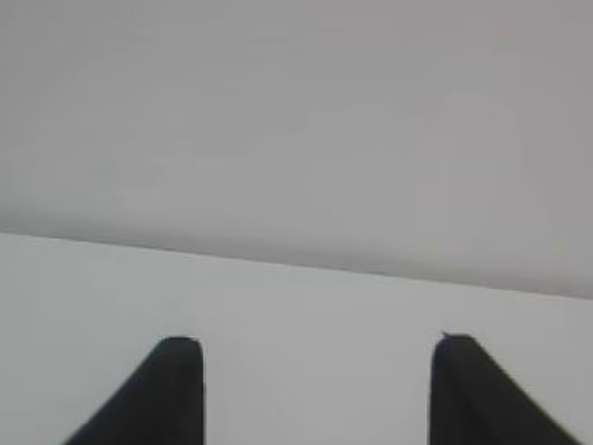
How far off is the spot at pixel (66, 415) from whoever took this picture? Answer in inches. 20.7
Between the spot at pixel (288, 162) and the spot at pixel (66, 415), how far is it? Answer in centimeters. 23.6
